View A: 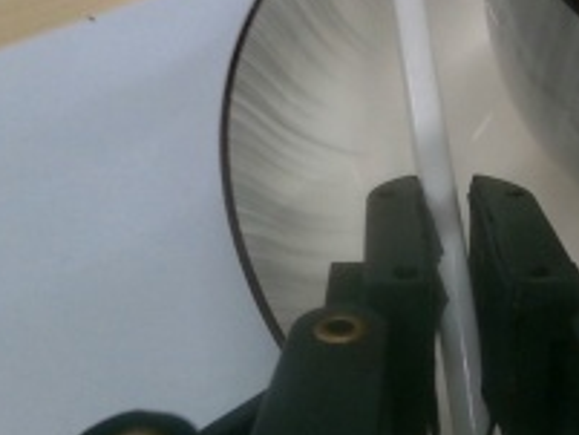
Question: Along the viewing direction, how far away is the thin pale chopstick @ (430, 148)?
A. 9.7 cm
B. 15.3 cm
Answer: A

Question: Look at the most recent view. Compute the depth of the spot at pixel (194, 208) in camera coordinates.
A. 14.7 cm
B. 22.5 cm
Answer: A

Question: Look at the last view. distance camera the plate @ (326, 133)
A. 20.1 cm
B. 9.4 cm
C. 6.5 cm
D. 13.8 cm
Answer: D

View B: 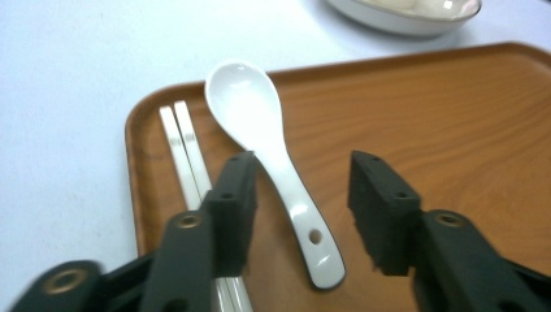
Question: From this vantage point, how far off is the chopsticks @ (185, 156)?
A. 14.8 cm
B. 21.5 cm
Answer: A

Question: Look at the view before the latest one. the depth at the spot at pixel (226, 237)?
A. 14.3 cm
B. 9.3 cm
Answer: A

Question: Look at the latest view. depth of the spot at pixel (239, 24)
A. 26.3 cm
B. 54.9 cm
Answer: A

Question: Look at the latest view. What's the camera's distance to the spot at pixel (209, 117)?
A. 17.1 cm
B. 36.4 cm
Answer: A

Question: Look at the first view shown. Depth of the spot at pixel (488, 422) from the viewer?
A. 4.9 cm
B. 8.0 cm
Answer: B

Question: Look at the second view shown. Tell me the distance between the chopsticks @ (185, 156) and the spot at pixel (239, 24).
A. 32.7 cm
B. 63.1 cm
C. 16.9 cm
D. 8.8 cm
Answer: C

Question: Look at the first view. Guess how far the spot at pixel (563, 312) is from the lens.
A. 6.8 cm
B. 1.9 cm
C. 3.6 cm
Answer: A

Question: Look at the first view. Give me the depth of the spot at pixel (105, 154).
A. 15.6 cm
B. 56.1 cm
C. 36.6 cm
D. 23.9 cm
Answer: A

